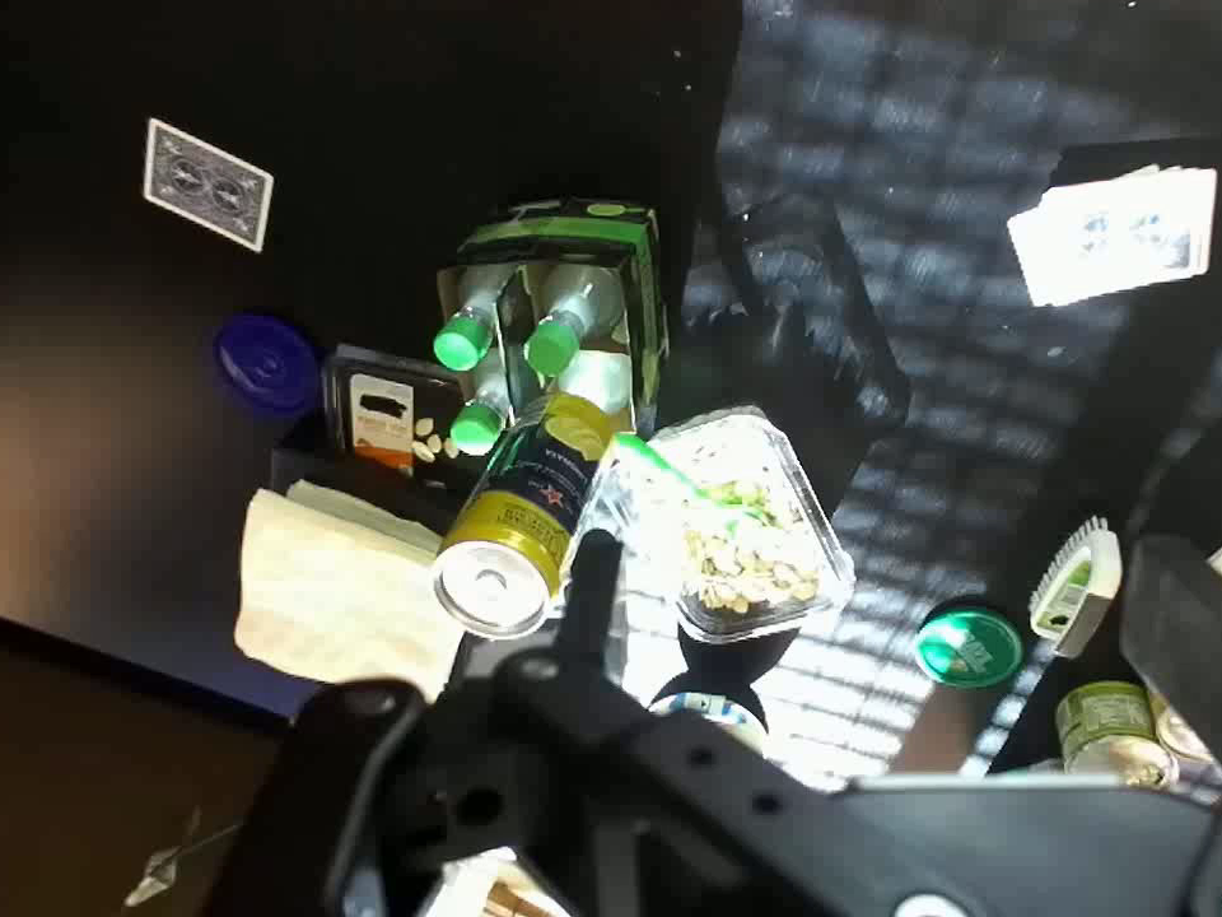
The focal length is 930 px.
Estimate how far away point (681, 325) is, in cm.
66.8
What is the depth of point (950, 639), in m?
0.775
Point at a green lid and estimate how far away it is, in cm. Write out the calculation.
Location: (970, 647)
Endpoints: (915, 646), (1021, 646)
Span in pixels = 1021 - 915 = 106 px
Actual span: about 8.5 cm
Distance = focal length * actual span / span in pixels = 930 * 8.5 / 106 = 74.6 cm
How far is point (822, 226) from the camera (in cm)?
61.1
